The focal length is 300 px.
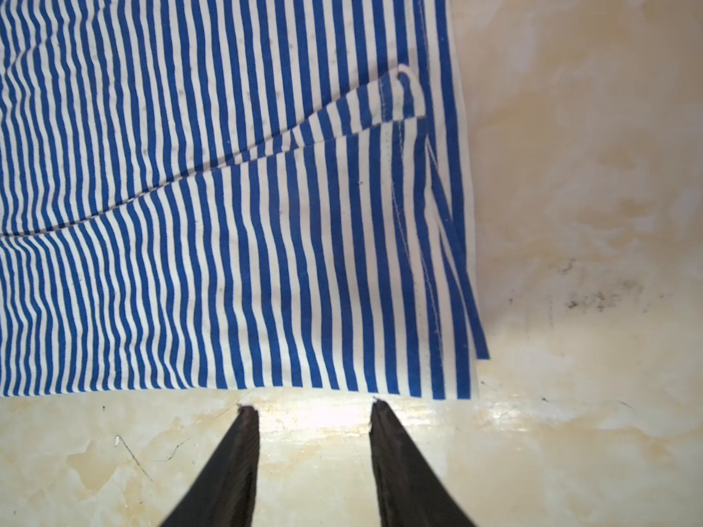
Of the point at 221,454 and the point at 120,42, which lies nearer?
the point at 221,454

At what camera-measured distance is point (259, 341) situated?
15.4 centimetres

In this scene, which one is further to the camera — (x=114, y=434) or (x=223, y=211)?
(x=114, y=434)

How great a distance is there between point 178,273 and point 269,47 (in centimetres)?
12.2

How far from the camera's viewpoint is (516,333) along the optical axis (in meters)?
0.141

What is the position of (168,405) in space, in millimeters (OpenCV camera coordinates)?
(-109, 79, 167)

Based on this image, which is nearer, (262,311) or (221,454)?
(221,454)

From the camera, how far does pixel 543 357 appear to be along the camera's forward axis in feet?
0.462

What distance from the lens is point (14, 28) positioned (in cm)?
15.6

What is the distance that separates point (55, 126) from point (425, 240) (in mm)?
229

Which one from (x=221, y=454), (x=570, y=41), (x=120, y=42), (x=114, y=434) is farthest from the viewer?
(x=114, y=434)

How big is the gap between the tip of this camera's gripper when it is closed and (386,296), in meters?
0.065

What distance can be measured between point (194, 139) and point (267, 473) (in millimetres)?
177

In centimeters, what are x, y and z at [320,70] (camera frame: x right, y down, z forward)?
(-1.5, -8.8, 13.9)

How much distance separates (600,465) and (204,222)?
0.209 metres

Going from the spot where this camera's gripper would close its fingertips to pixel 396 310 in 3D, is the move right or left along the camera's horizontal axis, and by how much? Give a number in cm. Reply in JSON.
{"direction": "right", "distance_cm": 3.3}

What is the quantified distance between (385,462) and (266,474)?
116 mm

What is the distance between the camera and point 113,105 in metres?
0.153

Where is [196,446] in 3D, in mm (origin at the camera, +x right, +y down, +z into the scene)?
(-91, 100, 167)

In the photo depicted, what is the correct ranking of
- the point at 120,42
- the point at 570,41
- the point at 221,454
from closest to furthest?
the point at 221,454, the point at 570,41, the point at 120,42

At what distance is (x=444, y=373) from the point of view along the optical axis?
5.68 inches

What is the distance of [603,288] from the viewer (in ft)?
0.444

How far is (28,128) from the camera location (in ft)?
0.528

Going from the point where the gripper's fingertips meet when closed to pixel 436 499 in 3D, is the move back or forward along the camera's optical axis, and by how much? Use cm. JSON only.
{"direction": "back", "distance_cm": 3.2}

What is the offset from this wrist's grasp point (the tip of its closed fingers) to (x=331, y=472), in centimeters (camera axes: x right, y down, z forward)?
(0.2, 5.5, 6.2)

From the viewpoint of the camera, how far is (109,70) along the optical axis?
0.151 meters

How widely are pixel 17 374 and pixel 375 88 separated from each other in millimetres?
287
